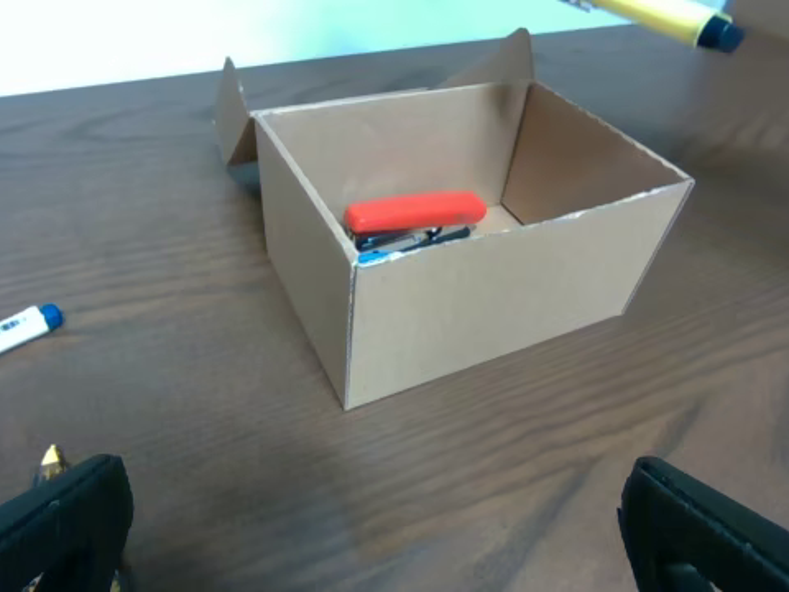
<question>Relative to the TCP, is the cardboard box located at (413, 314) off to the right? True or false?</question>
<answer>true</answer>
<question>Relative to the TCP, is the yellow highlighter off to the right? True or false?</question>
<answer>true</answer>
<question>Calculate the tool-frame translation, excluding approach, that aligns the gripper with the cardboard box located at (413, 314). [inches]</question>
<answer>right: 0.8, down: 1.6</answer>
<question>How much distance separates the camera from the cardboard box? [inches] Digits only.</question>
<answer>9.4</answer>
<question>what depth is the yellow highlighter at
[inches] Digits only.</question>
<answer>8.7</answer>
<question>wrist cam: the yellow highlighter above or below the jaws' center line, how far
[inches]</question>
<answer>up: 3.0</answer>
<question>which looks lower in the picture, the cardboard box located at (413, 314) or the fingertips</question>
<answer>the fingertips</answer>
